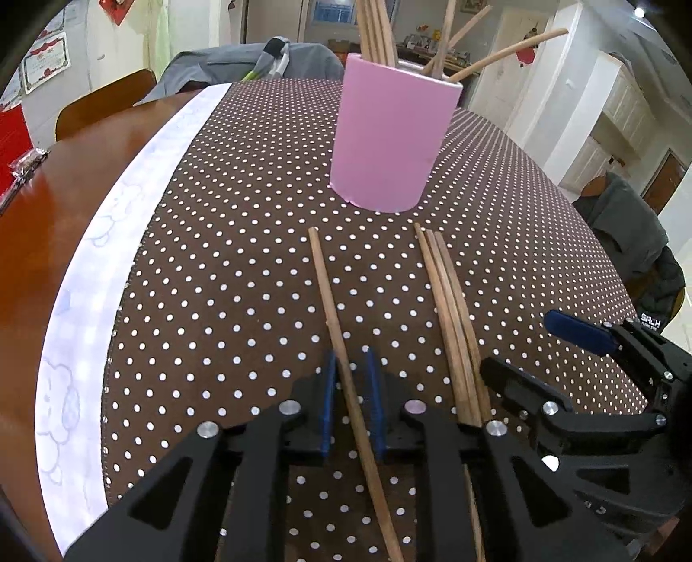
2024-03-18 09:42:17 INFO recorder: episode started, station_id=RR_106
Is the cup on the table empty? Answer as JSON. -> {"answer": "no"}
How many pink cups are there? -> Just one
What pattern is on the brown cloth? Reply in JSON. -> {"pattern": "white polka dots"}
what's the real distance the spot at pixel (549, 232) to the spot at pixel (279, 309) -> 0.290 m
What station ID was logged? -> The logged station ID is RR_106.
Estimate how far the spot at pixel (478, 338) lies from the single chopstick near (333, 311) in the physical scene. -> 0.086 m
